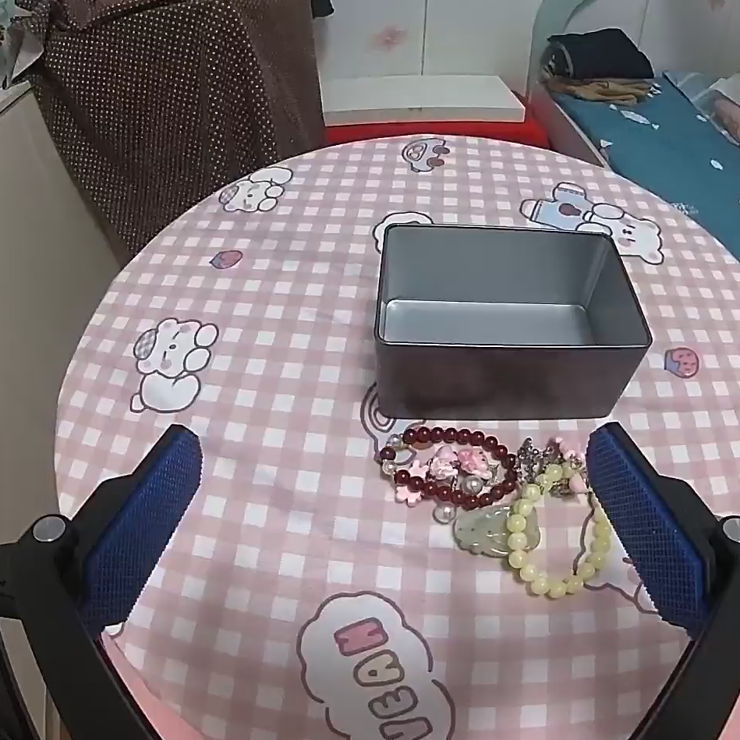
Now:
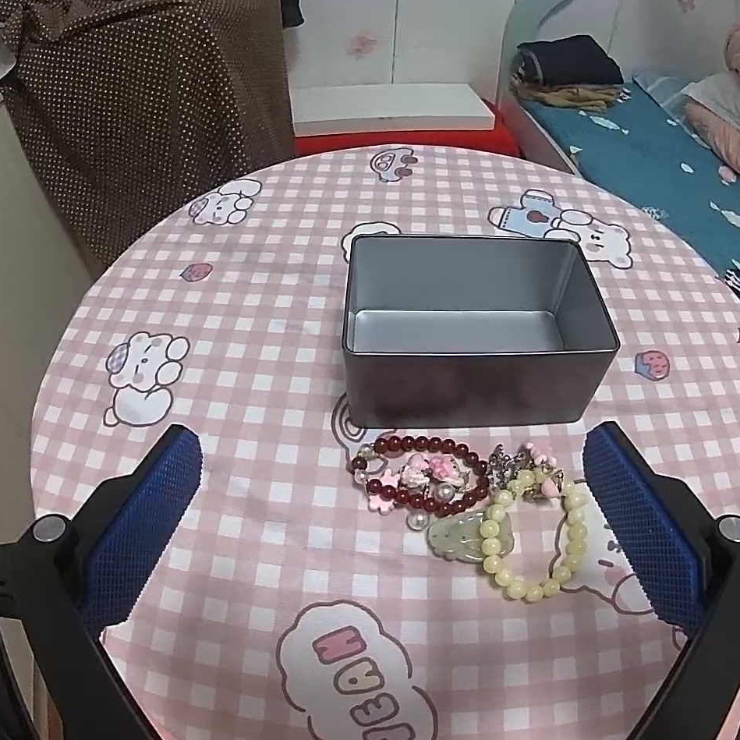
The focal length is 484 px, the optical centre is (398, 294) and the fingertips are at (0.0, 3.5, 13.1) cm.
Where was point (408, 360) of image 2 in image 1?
[439, 351]
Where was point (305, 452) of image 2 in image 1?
[333, 442]
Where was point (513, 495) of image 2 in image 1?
[541, 490]
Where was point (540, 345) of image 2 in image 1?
[571, 339]
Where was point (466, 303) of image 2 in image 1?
[498, 295]
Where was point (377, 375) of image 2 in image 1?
[408, 365]
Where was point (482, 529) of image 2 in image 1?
[508, 524]
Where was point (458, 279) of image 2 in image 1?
[491, 271]
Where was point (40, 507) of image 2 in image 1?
[62, 494]
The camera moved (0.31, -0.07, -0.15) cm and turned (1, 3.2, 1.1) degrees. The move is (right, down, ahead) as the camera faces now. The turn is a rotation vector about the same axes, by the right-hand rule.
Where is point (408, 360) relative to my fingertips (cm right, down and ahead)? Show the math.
Same point in image 1: (439, 351)
Lens distortion: small
Corrected for the turn = (439, 351) rotated by (-1, -3.2, -1.1) degrees = (413, 359)
Shift in x = 413 - 408 = 5 px, too small to triangulate
Depth by eye ~ 23.7 cm
Right of the camera = (x - centre x) * depth / focal length = (408 - 398) * 23.7 / 484 = 0.5 cm
Down from the camera = (y - centre y) * depth / focal length = (360 - 294) * 23.7 / 484 = 3.2 cm
From the fingertips = (right, down, depth) - fingertips = (0.5, 3.2, 23.7) - (0.0, 3.5, 13.1) = (0.5, -0.3, 10.6) cm
If I closed now, would that point be between the fingertips? no
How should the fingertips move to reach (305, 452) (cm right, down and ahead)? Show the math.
Same point in image 1: (333, 442)
Lens distortion: small
Corrected for the turn = (333, 442) rotated by (-1, -3.2, -1.1) degrees = (308, 454)
Shift in x = 308 - 305 = 3 px, too small to triangulate
Depth by eye ~ 26.4 cm
Right of the camera ~ -5.3 cm
Down from the camera ~ 9.1 cm
From the fingertips = (right, down, depth) - fingertips = (-5.3, 9.1, 26.4) - (0.0, 3.5, 13.1) = (-5.3, 5.6, 13.3) cm
If I closed now, would that point be between the fingertips? no
